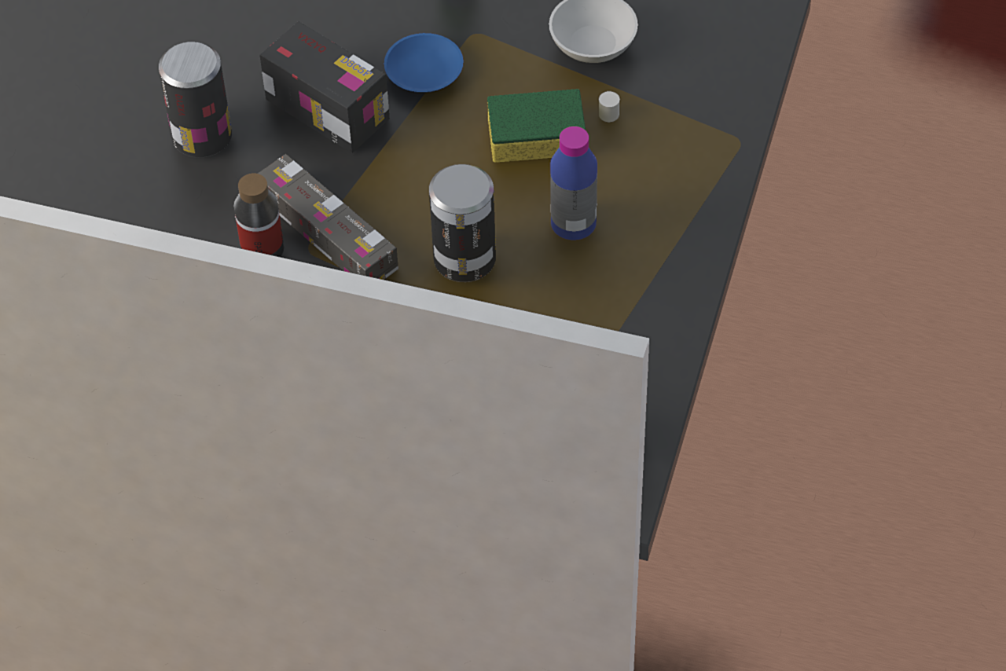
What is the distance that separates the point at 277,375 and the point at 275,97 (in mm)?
673

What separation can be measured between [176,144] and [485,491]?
70.5 centimetres

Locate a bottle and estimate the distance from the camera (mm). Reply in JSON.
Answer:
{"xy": [574, 185], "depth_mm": 2608}

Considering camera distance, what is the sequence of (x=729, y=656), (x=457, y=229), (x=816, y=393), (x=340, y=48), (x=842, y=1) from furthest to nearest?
(x=842, y=1) → (x=816, y=393) → (x=729, y=656) → (x=340, y=48) → (x=457, y=229)

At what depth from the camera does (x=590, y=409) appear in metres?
2.094

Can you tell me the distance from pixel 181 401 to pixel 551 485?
34.6 cm

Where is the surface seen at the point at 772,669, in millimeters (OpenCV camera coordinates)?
(352, 435, 3286)

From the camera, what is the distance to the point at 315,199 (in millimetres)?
2673

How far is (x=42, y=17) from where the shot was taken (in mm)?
2888

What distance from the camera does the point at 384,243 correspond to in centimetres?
263.6

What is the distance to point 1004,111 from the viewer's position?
3843 millimetres

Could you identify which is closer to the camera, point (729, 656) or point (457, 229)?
point (457, 229)

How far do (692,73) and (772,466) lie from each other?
0.822m

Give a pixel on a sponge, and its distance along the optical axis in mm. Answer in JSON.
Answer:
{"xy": [531, 122], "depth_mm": 2730}

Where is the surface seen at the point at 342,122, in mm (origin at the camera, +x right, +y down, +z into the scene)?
(-174, -231, 2725)

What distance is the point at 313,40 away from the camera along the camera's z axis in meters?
2.757

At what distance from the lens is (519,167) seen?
274.2cm

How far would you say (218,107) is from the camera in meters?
2.708

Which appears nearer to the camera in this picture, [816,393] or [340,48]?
[340,48]
